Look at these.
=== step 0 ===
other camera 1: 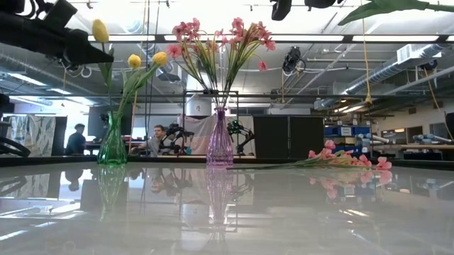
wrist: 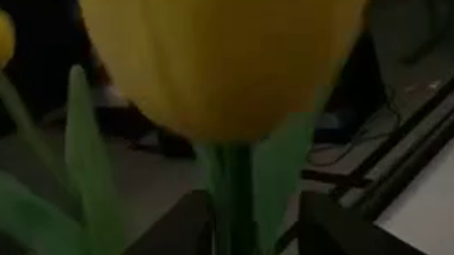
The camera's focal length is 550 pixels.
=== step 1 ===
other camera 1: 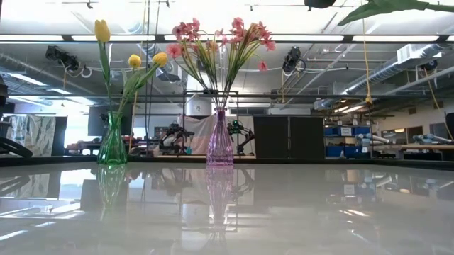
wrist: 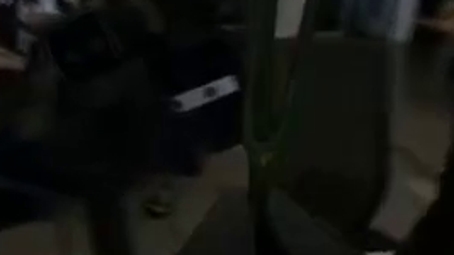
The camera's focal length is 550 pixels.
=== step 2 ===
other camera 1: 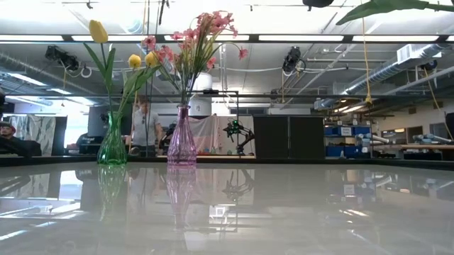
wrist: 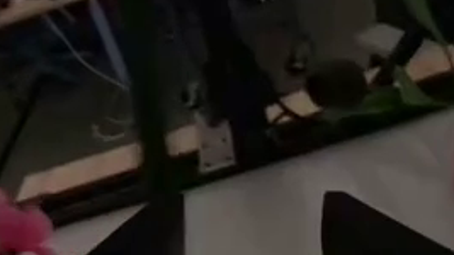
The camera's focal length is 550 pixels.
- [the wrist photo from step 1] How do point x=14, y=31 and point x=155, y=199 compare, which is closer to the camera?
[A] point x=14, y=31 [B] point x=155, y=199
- [A] point x=14, y=31
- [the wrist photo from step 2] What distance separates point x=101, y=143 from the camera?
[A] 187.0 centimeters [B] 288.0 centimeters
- [B] 288.0 centimeters
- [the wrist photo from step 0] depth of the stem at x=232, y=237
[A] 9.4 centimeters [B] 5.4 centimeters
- [A] 9.4 centimeters
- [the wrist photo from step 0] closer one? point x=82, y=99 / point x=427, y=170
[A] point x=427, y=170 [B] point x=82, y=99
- [B] point x=82, y=99
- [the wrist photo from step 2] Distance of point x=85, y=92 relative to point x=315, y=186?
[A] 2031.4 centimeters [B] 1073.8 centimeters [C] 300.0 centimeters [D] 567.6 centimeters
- [C] 300.0 centimeters
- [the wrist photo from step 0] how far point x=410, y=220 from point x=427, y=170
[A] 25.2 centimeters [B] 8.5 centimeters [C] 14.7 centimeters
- [B] 8.5 centimeters
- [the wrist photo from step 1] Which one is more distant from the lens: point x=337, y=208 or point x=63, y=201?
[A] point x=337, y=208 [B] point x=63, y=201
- [A] point x=337, y=208
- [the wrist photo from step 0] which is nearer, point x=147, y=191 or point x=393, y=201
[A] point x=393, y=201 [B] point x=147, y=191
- [A] point x=393, y=201
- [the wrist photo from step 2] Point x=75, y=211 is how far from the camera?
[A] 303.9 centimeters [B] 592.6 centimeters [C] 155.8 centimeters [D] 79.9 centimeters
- [D] 79.9 centimeters
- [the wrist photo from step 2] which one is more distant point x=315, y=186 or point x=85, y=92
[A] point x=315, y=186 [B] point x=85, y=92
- [B] point x=85, y=92
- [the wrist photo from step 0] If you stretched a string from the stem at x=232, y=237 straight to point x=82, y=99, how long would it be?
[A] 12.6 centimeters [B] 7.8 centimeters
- [A] 12.6 centimeters
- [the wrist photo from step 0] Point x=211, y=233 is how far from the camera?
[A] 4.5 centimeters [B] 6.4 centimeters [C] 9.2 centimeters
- [C] 9.2 centimeters
